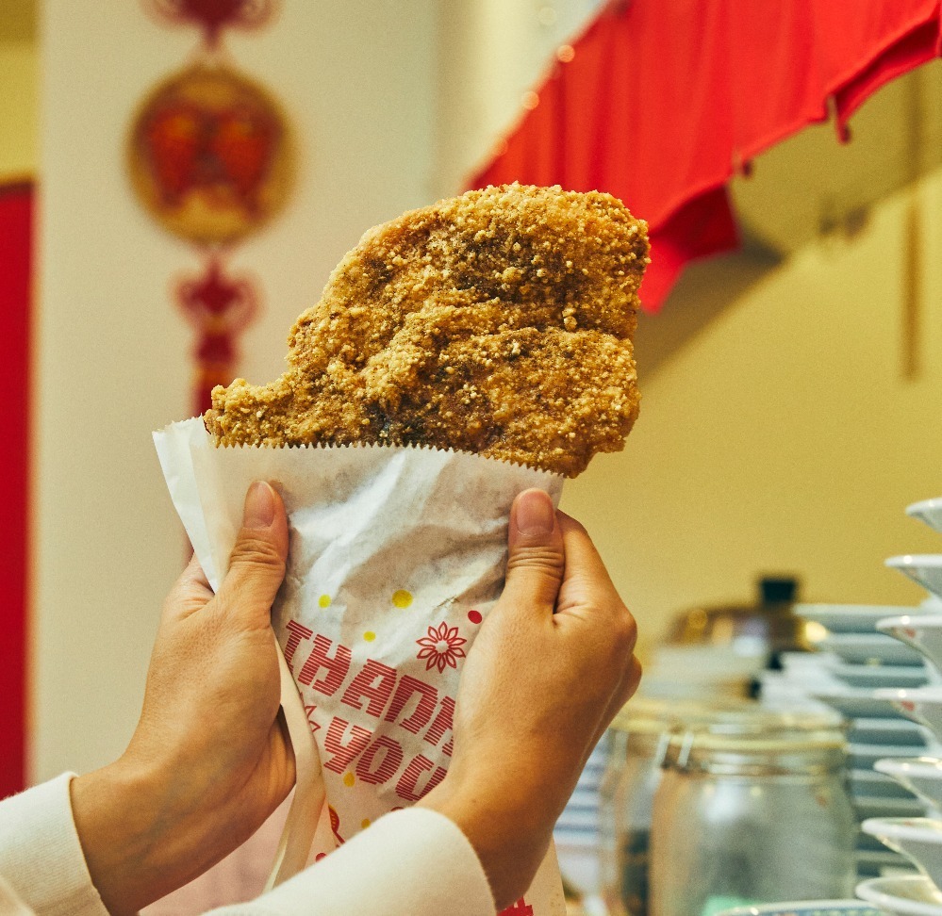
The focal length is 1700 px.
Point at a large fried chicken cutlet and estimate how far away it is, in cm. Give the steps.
Position in the image: (468, 335)
Opposite edges: (204, 417), (637, 282)
Size in pixels = √((637 - 204)² + (417 - 282)²) = 454 px
Physical size ≈ 15.6 cm
Distance from the camera = focal length · physical size / size in pixels = 1700 · 15.6 / 454 = 58.4 cm
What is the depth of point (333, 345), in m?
0.593
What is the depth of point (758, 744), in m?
0.689
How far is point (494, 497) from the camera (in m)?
0.572
